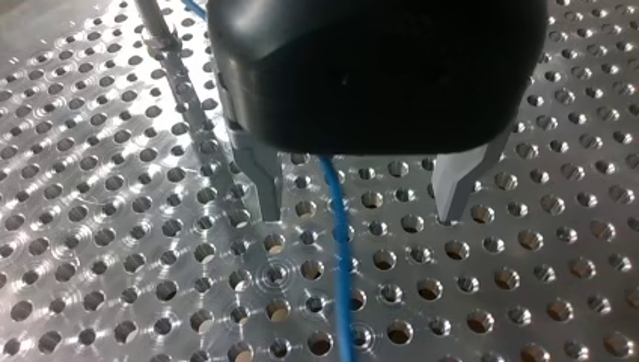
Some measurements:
From this vantage point, how far off is the spot at (82, 213) in meters?
0.203
The spot at (163, 115) and the spot at (514, 242): which one is nearer to the camera?
spot at (514, 242)
Can you see whether the spot at (210, 107) or the spot at (55, 219) is farther from the camera?
spot at (210, 107)
What's the depth of the spot at (443, 243) in this frame in meters?
0.180
